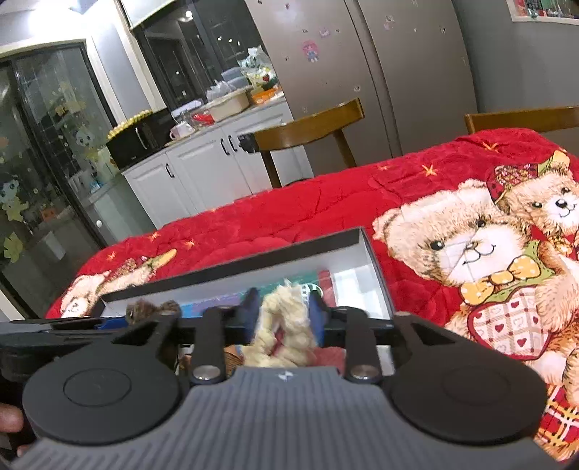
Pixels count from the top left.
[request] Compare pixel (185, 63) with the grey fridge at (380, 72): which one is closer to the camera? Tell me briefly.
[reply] Closer: the grey fridge at (380, 72)
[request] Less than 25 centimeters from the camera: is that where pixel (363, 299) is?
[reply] yes
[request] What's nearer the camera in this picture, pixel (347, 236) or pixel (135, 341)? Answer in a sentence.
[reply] Pixel (135, 341) is closest.
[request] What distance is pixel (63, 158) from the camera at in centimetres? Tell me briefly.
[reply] Maybe 132.4 centimeters.
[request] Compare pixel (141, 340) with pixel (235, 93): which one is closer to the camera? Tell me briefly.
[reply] Closer: pixel (141, 340)
